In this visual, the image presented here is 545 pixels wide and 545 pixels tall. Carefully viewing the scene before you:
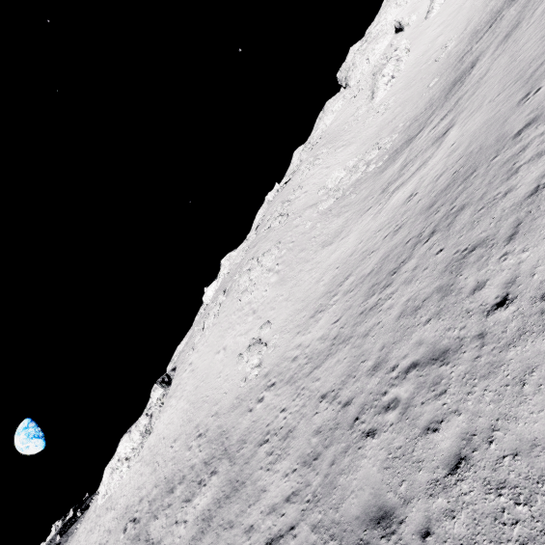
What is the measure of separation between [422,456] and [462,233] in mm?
7765

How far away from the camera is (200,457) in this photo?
21236 mm

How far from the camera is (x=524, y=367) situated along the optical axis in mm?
6397

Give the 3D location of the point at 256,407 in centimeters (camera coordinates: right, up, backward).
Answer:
(-98, -811, -1908)

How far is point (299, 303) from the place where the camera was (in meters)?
23.9

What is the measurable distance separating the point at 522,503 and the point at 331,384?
27.4ft

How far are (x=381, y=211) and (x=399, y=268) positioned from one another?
833 cm

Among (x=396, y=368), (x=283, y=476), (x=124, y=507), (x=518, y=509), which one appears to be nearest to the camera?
(x=518, y=509)

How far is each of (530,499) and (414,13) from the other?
67360mm

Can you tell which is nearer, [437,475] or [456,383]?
[437,475]

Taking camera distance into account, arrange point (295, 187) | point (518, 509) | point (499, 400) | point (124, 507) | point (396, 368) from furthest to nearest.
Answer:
point (295, 187) > point (124, 507) > point (396, 368) > point (499, 400) > point (518, 509)

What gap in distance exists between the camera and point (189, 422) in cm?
2726

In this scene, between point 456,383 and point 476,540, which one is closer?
point 476,540

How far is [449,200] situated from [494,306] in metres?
7.34

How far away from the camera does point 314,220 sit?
31652 mm

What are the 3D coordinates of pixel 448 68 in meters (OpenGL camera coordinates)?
(18.06, 21.08, -30.82)

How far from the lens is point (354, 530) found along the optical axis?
773cm

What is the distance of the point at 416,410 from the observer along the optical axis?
826 centimetres

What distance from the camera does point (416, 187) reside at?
18263mm

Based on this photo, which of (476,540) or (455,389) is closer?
(476,540)

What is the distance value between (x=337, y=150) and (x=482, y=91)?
2542 centimetres

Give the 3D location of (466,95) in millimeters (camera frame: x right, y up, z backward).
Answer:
(13285, 12190, -20617)

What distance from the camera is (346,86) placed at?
64.1 meters
